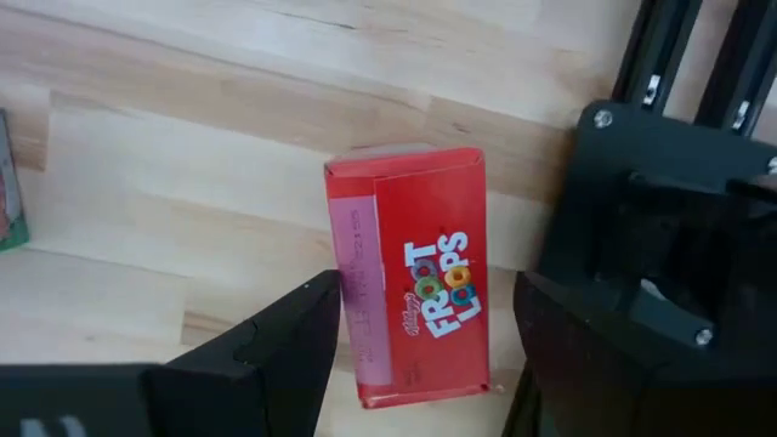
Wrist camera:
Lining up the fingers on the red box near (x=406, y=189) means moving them 1cm left and 3cm up.
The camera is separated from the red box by 9cm.
